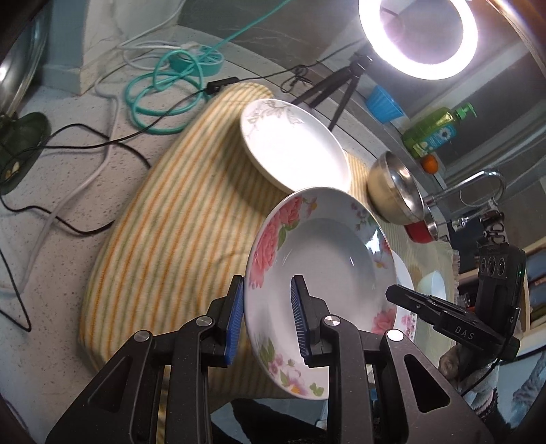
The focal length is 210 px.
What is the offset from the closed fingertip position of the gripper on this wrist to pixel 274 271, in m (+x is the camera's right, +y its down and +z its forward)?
(0.004, -0.004, 0.013)

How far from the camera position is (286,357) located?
0.12 m

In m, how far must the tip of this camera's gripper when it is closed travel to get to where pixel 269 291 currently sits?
0.009

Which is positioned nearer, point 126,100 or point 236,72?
point 126,100

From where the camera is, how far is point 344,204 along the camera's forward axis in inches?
7.18

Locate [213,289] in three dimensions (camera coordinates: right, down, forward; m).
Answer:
(-0.050, 0.056, 0.178)

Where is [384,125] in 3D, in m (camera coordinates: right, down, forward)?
(0.330, -0.290, 0.483)

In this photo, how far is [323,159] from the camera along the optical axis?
314 millimetres

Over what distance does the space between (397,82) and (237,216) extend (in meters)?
0.63

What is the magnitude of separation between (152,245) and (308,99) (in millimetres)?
474

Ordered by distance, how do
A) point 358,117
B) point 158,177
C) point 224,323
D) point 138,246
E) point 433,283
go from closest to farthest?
point 224,323
point 138,246
point 158,177
point 433,283
point 358,117

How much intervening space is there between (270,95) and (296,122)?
89 millimetres

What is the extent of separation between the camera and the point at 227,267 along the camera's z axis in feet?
0.63

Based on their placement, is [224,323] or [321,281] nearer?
[224,323]

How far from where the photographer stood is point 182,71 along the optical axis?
0.29 m

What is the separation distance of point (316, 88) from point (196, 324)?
434 millimetres

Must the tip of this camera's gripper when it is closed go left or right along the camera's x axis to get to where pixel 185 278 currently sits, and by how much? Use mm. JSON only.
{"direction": "left", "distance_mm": 73}

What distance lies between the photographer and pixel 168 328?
0.15 meters

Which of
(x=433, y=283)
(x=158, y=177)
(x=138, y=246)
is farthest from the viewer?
(x=433, y=283)

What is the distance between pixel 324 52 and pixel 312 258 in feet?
1.49

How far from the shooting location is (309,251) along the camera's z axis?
0.17m

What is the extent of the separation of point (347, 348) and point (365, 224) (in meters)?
0.16

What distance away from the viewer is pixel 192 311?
162mm

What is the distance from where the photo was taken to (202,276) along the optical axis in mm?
177

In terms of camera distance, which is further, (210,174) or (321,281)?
(210,174)

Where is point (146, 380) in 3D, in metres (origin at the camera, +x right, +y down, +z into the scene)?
(-0.041, 0.051, 0.047)

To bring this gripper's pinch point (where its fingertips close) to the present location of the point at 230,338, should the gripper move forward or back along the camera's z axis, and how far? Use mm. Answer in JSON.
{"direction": "back", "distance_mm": 58}
